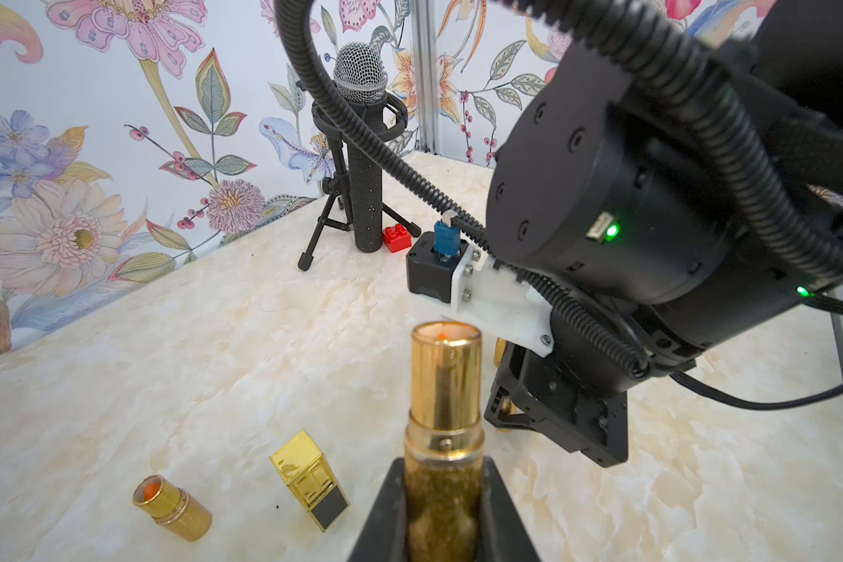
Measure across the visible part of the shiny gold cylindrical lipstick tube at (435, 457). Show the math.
True size ≈ 1.8 cm
Edge pixels: (405, 457), (482, 457)
Size in the image = 482 - 405 = 77 px
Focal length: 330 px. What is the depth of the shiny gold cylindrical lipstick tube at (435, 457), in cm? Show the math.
Distance = focal length × true size / size in the image = 330 × 1.8 / 77 = 7.7 cm
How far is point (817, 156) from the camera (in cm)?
7.6
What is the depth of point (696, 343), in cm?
12.3
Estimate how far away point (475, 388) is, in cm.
7.7
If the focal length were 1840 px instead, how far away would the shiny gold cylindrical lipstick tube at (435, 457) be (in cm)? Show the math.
Distance = focal length × true size / size in the image = 1840 × 1.8 / 77 = 43.0 cm
